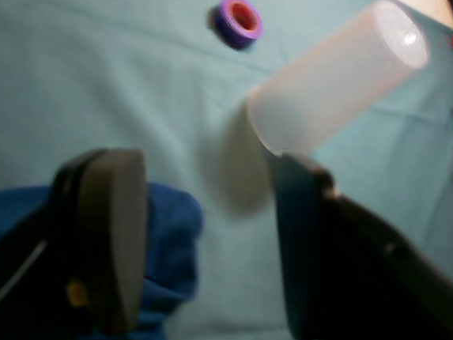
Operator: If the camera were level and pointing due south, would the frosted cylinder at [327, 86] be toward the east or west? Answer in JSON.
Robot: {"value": "west"}
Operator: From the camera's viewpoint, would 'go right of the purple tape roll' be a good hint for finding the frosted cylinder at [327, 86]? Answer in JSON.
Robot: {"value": "yes"}
